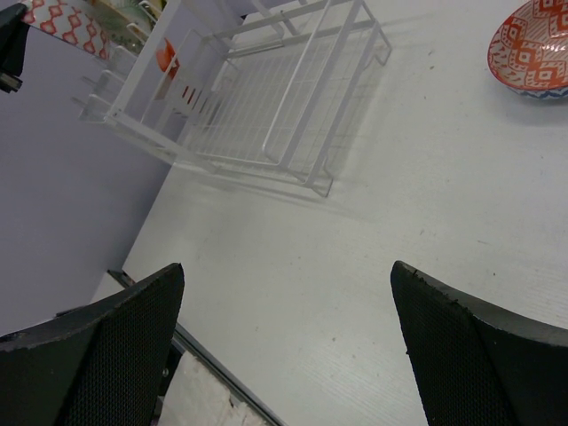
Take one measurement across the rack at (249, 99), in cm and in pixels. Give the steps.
Physical size ≈ 32.7 cm
Opposite edges: (113, 50), (349, 99)
Apparent size = √((349 − 113)² + (99 − 50)²) = 241 px
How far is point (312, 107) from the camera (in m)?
0.431
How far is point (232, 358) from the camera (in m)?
0.497
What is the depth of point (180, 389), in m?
0.525
